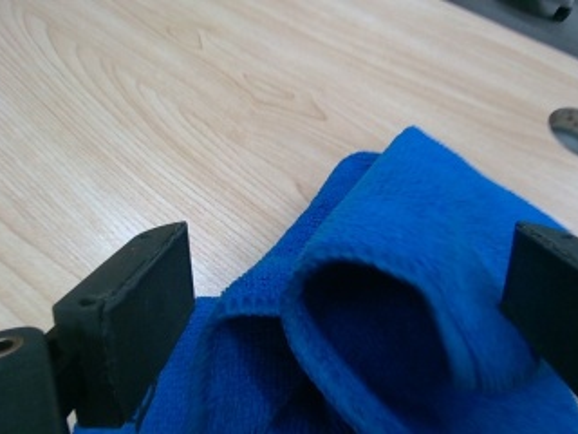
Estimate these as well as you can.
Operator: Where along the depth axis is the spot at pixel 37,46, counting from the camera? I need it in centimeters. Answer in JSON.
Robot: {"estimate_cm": 24.9}
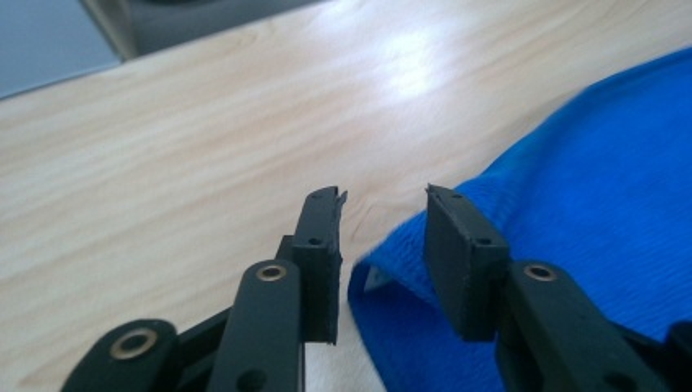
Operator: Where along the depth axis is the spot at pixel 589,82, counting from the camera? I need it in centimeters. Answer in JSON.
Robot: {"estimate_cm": 19.4}
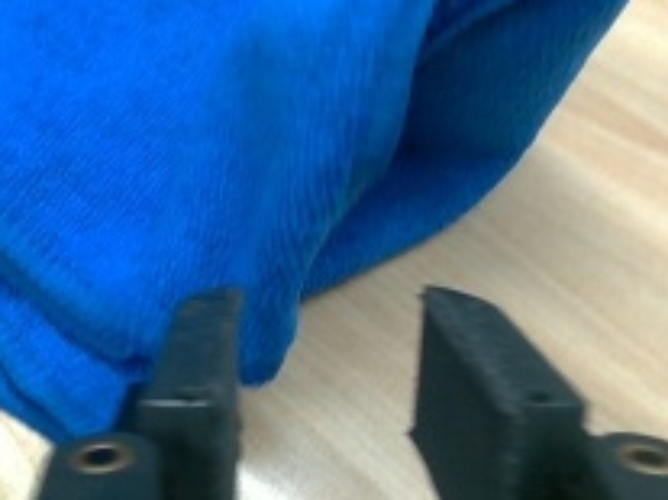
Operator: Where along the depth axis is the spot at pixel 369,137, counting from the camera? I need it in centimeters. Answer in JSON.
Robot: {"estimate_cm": 11.2}
